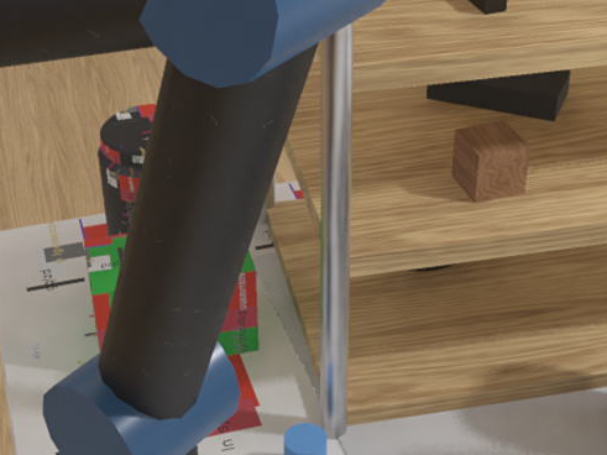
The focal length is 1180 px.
- Report the depth value at the surface at (x=329, y=314).
A. 29.7 in
B. 42.9 in
C. 62.2 in
D. 20.5 in
- A. 29.7 in
- Which has the lower depth value, the cube at (x=490, y=161) or the surface at (x=25, y=207)?
A. the cube at (x=490, y=161)
B. the surface at (x=25, y=207)
- A. the cube at (x=490, y=161)
- What distance separates the cylinder at (x=305, y=454) from the box at (x=509, y=93)?
A. 12.2 in
B. 5.7 in
- A. 12.2 in
- Can you tell how much farther the camera is from the surface at (x=69, y=84) than from the surface at (x=496, y=62)?
A. 126.9 in
B. 74.7 in
C. 215.7 in
- B. 74.7 in
- How long would a straight line from the cube at (x=490, y=161) to the surface at (x=305, y=292) be?
A. 18.0 in
B. 81.3 in
C. 8.5 in
D. 38.3 in
- C. 8.5 in
